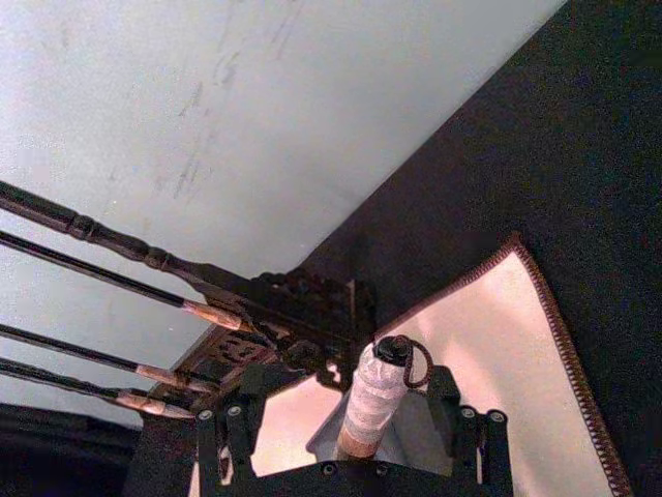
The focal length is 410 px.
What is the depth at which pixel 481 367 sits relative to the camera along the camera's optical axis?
21.2 centimetres

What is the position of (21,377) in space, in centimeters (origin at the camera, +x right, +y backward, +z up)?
(-26.7, -35.0, -11.2)

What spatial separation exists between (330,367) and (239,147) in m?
0.21

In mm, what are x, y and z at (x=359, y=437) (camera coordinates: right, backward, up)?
(9, -113, -53)

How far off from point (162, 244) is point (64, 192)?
112 mm

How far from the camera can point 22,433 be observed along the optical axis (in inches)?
34.80

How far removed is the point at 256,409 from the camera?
144mm

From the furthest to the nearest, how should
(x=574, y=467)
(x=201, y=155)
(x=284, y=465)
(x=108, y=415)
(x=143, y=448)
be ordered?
(x=108, y=415)
(x=143, y=448)
(x=201, y=155)
(x=284, y=465)
(x=574, y=467)

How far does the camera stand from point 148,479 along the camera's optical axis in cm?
69.1

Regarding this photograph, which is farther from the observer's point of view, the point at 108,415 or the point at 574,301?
the point at 108,415

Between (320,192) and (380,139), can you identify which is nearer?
(380,139)

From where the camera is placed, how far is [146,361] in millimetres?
724

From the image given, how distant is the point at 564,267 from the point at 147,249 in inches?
8.64

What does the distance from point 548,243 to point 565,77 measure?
0.362ft

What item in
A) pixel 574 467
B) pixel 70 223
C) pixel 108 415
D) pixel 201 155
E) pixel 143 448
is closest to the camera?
pixel 574 467

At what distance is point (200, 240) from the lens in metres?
0.47

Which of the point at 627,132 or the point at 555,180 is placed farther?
the point at 555,180

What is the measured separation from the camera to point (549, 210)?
217 mm

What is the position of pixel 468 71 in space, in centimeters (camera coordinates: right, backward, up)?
(10.7, -31.1, 13.6)

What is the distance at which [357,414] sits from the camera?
0.11 m

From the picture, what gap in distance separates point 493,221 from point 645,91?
9.5cm

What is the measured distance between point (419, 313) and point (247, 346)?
0.13 m

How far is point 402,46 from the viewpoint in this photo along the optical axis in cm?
29.9
